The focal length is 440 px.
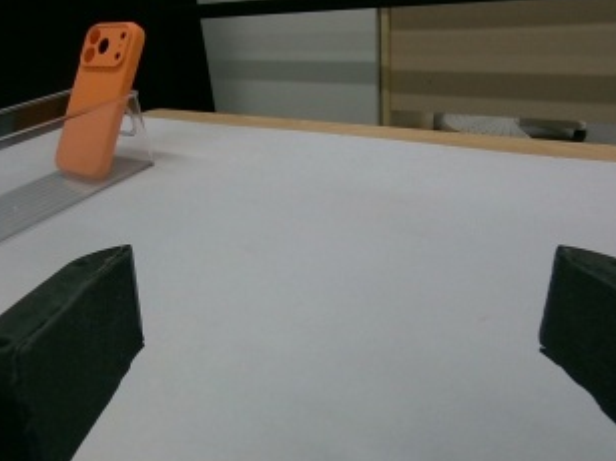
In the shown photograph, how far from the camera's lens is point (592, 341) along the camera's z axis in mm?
81

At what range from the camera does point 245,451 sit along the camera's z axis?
0.170 m

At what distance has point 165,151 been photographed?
1.571ft

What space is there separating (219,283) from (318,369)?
0.300 ft

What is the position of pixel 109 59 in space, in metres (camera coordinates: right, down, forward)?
(-0.189, -0.163, 0.410)

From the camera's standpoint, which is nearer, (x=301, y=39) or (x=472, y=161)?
(x=472, y=161)

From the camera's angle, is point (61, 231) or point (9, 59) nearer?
point (61, 231)

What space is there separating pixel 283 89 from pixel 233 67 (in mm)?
241

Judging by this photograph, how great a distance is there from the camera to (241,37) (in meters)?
1.656

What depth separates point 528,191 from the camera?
326 mm

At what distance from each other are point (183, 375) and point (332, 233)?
0.459 ft

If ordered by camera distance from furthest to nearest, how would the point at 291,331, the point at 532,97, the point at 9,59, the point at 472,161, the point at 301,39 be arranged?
the point at 301,39, the point at 532,97, the point at 9,59, the point at 472,161, the point at 291,331

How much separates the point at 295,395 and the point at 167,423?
0.183 feet

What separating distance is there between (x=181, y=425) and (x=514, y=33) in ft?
4.573

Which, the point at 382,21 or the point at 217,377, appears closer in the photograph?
the point at 217,377

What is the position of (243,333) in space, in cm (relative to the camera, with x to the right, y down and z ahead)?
(-3.3, 5.4, 22.6)

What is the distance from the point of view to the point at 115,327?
80mm

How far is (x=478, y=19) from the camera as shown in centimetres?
126.6

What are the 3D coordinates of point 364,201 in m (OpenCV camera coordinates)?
(0.043, -0.022, 0.337)

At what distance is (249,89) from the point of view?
68.87 inches

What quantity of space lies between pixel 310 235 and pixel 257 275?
0.175ft

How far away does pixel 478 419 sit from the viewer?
17.3 cm

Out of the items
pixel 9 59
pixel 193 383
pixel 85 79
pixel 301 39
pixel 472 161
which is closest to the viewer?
pixel 193 383
